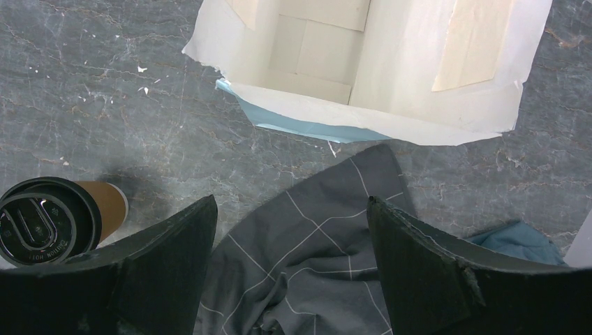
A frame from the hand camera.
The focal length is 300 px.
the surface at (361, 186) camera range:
37.0 centimeters
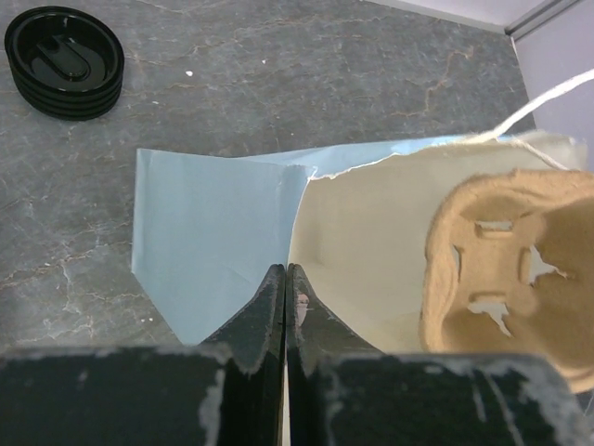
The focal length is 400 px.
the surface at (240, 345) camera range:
7.9 centimeters
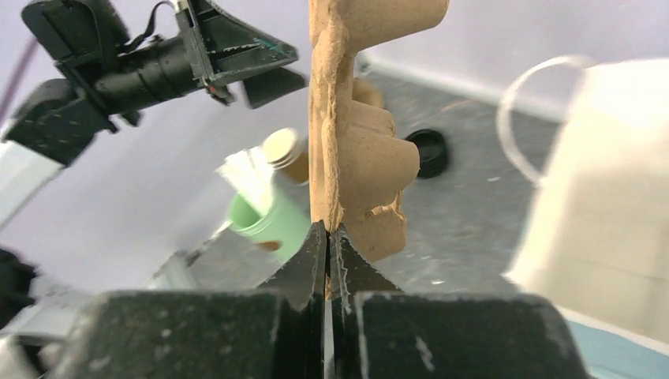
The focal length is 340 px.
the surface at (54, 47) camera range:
31.1 centimeters
